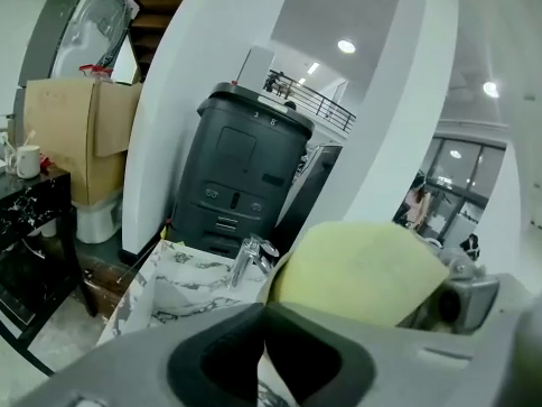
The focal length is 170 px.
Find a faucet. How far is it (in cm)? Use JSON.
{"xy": [254, 243], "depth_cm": 38.6}
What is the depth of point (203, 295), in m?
0.391
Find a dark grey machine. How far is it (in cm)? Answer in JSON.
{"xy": [249, 142], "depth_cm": 70.6}
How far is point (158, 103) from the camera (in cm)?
51.3
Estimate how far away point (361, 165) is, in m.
0.517
